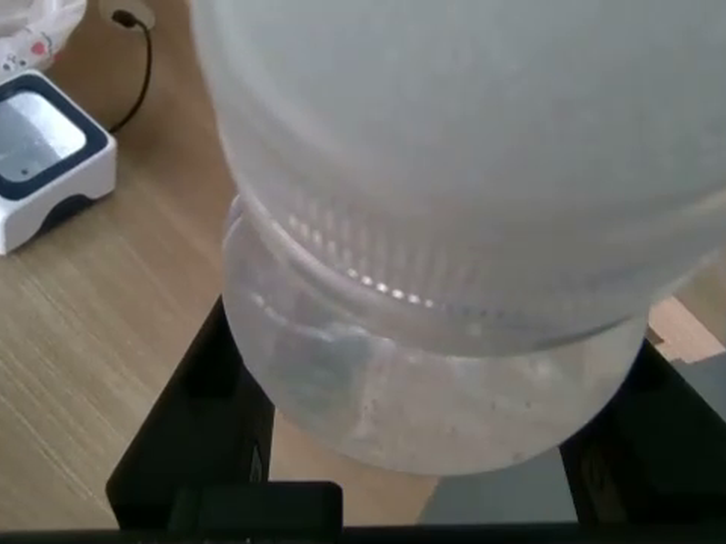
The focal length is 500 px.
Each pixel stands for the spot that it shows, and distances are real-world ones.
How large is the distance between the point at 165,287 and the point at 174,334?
4.5cm

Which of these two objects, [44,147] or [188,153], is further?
[188,153]

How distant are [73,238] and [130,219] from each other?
2.04 inches

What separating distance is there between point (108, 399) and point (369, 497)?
0.23 metres

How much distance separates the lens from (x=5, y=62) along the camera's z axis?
41.7 cm

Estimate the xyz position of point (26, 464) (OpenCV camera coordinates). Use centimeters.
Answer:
(-23.2, 13.3, 33.7)

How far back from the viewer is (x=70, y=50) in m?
0.51

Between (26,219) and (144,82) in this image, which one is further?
(144,82)

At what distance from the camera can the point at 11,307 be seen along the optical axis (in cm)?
37.7

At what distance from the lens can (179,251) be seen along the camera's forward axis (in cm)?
46.5

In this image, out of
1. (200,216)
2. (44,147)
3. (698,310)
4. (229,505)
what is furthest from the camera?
(200,216)

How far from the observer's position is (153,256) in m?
0.45

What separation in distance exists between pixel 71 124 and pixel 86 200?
6.5 centimetres

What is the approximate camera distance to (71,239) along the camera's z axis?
16.64 inches

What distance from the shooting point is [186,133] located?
0.53 metres

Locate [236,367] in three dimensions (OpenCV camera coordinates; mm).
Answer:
(-22, 17, 88)

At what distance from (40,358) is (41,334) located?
0.02 meters

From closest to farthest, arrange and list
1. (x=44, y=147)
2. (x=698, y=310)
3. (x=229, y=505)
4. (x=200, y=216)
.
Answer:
(x=229, y=505) < (x=698, y=310) < (x=44, y=147) < (x=200, y=216)

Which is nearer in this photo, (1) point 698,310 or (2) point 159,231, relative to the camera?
(1) point 698,310

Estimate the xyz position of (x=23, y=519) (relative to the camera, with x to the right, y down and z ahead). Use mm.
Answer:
(-225, 164, 323)

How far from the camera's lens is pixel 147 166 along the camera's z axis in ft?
1.61

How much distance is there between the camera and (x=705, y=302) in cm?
32.4

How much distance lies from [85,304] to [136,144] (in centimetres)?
18.2
